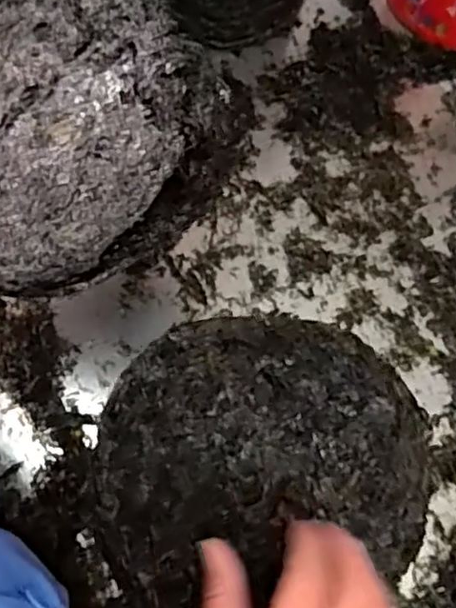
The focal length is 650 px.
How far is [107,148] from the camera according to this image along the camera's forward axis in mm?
327

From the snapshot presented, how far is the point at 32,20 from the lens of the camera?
37.8 centimetres

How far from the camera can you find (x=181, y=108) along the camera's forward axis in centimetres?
33.3

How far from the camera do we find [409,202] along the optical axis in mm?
678

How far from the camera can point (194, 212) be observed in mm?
340

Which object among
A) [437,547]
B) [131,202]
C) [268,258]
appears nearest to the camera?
[131,202]

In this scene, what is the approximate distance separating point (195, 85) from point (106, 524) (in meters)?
0.255

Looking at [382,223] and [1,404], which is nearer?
[1,404]

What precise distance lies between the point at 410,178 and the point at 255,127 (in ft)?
0.571

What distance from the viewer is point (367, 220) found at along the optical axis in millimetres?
671

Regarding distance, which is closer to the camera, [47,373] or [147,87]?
[147,87]

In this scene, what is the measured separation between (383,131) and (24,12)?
0.432 metres

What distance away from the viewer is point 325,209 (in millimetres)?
672

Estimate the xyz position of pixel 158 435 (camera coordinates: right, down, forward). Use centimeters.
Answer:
(-4.3, 7.9, 39.5)

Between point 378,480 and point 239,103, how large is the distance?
45.7cm

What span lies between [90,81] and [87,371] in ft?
1.062

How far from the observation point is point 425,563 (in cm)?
58.1

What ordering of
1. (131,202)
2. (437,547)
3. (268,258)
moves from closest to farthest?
1. (131,202)
2. (437,547)
3. (268,258)

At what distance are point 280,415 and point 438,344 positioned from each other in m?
0.292

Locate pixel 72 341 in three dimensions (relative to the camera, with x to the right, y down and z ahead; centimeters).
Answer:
(-15.0, 3.5, 61.4)

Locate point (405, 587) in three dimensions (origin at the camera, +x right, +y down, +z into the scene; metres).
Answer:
(0.151, 0.242, 0.572)

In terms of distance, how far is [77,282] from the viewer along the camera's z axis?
0.322 meters
